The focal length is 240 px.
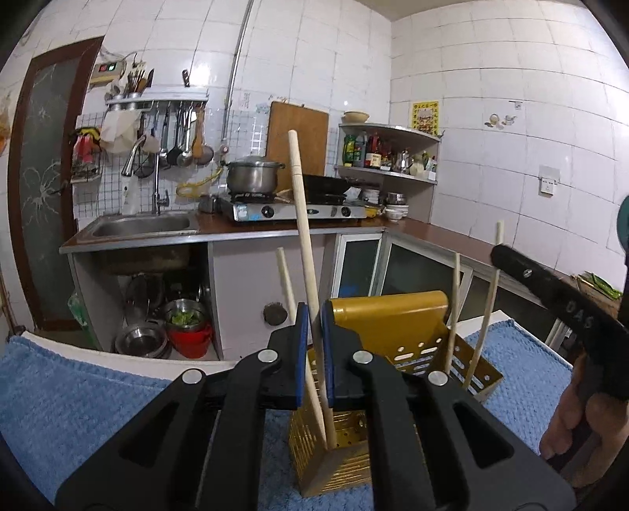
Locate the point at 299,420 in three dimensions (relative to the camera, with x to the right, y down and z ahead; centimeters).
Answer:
(-1.0, 12.0, 14.1)

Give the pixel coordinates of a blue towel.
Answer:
(79, 401)

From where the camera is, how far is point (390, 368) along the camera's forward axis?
0.234ft

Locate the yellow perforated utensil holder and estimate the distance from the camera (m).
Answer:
[393,326], 0.168 m

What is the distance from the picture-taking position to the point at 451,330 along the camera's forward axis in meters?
0.19

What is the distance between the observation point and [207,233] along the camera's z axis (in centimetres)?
82.9

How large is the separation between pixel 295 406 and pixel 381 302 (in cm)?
11.5

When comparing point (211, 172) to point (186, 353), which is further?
point (211, 172)

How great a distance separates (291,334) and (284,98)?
1.61 metres

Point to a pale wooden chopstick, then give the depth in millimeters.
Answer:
[302,220], 140 millimeters

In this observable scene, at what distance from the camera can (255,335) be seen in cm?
113.9

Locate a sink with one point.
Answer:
(142, 226)

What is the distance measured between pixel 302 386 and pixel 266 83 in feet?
5.31

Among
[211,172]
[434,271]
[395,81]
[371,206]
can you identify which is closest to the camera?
[434,271]

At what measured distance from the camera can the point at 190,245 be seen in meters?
0.89

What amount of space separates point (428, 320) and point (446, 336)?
0.04 metres

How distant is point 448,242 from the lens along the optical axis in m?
1.13

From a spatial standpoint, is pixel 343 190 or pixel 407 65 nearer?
pixel 343 190

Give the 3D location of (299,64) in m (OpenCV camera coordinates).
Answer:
(-0.100, -1.260, 1.287)

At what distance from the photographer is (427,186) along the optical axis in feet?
5.29

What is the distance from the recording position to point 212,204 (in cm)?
120.3

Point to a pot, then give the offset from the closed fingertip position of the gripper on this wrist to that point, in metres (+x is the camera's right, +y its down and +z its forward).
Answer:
[254,177], offset (-0.267, -0.362, 0.898)
